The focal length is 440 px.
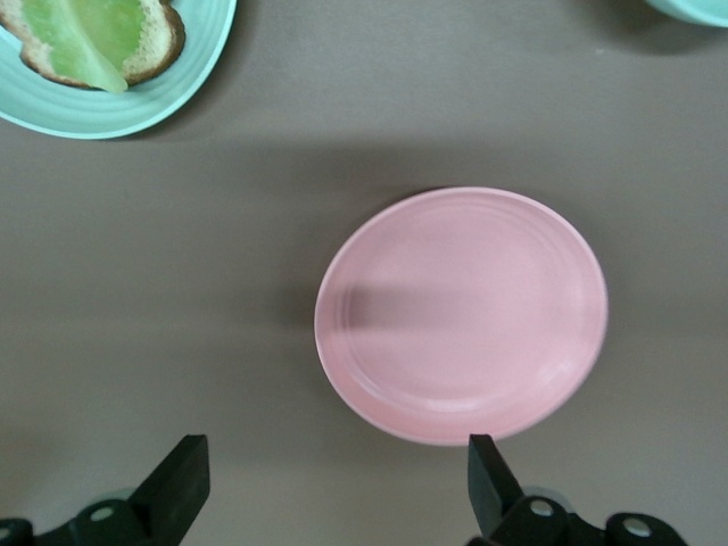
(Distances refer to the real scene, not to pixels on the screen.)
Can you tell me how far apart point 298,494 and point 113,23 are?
1.233ft

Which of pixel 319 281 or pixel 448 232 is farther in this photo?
pixel 319 281

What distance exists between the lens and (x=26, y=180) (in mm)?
294

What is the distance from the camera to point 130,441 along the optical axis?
14.87 inches

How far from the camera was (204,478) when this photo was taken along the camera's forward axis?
0.482ft

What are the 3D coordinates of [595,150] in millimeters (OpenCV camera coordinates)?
(146, -82, 281)

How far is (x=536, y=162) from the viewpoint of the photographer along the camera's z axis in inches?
11.21

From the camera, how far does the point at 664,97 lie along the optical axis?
0.880 ft

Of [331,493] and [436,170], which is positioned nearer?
[436,170]

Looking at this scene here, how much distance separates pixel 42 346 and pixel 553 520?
1.261 feet

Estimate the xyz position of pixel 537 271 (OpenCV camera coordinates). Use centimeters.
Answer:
(11.8, -0.5, 30.5)

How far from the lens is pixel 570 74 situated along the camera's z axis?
10.41 inches

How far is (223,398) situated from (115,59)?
0.820 feet

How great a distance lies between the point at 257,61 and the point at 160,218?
12.4 centimetres

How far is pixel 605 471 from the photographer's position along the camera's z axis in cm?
38.0

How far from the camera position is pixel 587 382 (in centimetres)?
34.8

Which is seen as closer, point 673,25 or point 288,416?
point 673,25

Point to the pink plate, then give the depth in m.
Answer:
[462,313], 0.323 m
